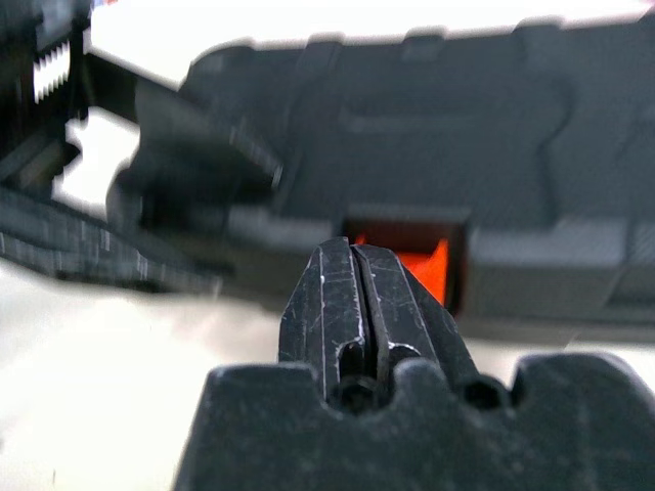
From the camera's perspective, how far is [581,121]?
130mm

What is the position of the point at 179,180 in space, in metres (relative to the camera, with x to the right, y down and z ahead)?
(-0.052, -0.023, 0.147)

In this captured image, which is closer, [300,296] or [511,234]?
[300,296]

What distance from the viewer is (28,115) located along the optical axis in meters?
0.124

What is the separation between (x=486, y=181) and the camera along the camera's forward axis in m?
0.121

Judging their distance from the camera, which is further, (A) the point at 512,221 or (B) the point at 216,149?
(B) the point at 216,149

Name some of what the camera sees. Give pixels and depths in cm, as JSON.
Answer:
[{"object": "orange latch", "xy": [426, 262], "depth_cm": 12.2}]

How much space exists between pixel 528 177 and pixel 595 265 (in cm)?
3.1

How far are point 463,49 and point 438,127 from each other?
0.187ft

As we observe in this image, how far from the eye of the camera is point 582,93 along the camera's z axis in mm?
140

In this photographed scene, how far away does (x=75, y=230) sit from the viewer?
0.331 ft

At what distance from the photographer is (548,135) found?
5.06 inches

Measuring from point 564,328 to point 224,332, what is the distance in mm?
129

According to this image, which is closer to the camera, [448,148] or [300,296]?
[300,296]

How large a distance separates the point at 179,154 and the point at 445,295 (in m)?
0.103

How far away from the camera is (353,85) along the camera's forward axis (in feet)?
0.552

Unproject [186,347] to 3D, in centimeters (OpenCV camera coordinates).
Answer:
(-5.9, 4.5, 17.6)

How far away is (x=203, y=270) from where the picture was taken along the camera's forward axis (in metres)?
0.111
